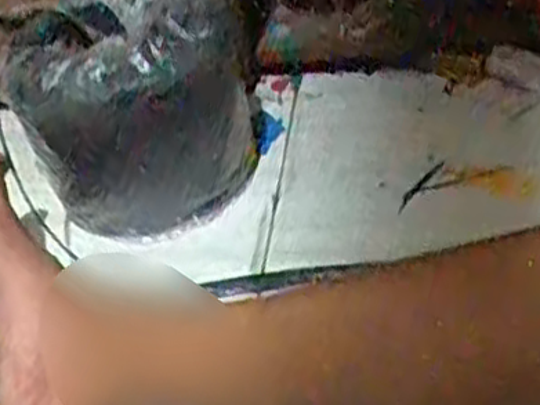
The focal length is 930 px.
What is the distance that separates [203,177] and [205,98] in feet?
0.212

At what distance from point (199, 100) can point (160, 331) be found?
0.205 m

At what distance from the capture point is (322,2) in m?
0.893

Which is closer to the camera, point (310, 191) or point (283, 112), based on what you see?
point (310, 191)

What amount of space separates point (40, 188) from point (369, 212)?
277 mm

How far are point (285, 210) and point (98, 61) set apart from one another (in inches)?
8.21

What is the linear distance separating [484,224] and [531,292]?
195 millimetres

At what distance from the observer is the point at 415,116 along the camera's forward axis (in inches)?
33.29

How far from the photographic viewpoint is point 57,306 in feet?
2.086

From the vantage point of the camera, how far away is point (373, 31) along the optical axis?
871 mm

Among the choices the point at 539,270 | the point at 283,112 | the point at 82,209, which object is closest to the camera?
the point at 539,270

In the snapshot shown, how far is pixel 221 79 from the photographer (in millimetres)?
775

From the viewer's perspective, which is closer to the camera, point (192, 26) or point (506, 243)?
point (506, 243)

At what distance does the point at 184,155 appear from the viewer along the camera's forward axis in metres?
0.753

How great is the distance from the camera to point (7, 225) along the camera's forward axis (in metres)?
0.690

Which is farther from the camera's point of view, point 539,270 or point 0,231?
point 0,231

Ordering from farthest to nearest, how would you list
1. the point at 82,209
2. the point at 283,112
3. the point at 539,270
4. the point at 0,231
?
1. the point at 283,112
2. the point at 82,209
3. the point at 0,231
4. the point at 539,270

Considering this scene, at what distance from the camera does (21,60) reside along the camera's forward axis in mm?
705

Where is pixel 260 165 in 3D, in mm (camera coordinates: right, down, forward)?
(-8, -33, 813)

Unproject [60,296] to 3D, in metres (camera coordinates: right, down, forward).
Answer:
(-0.142, 0.064, 0.642)

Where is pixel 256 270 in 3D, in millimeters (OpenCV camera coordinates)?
(-11, 53, 726)

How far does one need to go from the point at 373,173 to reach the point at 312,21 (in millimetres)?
231

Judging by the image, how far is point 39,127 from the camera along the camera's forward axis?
73.7 centimetres
